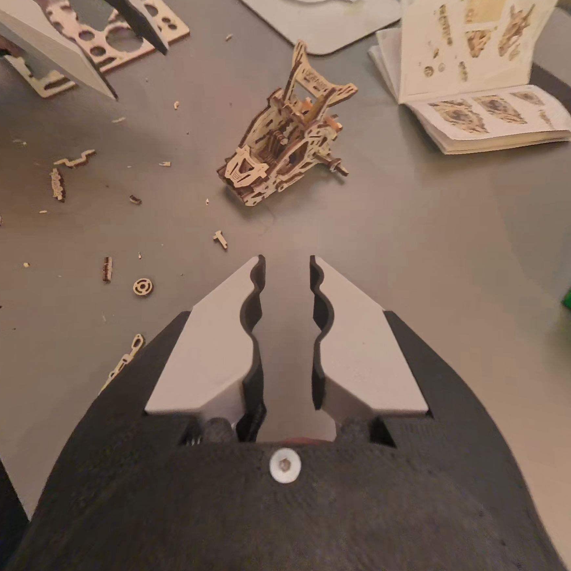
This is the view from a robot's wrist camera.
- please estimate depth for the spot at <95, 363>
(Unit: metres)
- approx. 0.17 m
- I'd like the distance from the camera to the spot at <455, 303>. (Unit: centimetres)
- approx. 20 cm
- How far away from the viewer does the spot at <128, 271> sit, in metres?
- approx. 0.20 m
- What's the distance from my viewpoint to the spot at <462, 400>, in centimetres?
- approx. 6 cm
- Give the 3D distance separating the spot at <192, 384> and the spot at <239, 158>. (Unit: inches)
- approx. 7 in
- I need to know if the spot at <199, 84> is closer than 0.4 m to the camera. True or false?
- true
